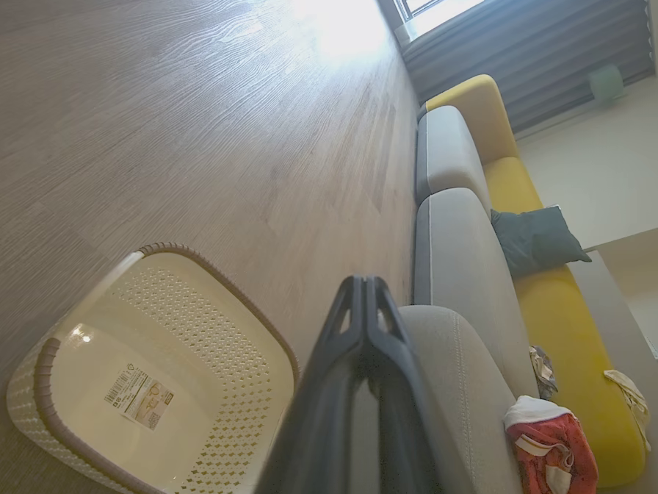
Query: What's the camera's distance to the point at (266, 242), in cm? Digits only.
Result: 82
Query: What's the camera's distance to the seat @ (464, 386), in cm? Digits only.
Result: 59
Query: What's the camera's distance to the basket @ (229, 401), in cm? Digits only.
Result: 57
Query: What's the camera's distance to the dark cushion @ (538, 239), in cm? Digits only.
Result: 178
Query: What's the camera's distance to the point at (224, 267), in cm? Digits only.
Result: 69
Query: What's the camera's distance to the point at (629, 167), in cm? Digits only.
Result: 224
